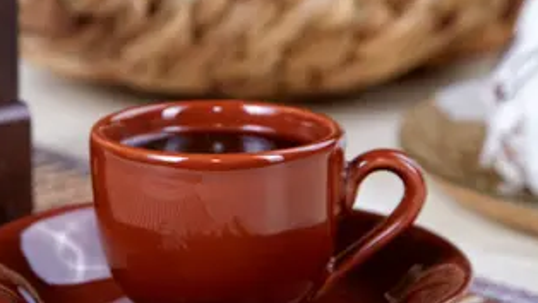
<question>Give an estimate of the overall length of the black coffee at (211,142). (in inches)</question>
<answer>I make the black coffee at (211,142) about 1.7 in.</answer>
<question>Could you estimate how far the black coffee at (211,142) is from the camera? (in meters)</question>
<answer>Roughly 0.569 m.</answer>
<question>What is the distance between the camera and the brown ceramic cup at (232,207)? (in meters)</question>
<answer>About 0.538 m.</answer>
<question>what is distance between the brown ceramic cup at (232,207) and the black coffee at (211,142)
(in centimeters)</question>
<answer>Straight line: 3.4 cm.</answer>
